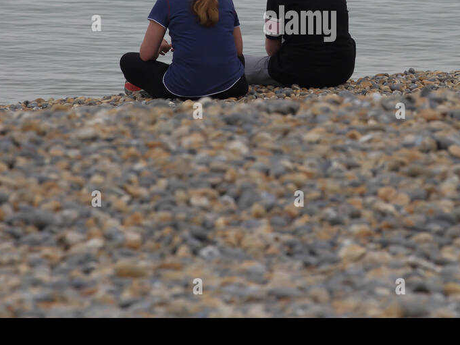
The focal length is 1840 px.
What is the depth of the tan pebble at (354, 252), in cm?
794.1
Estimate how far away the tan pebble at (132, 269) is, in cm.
757.8
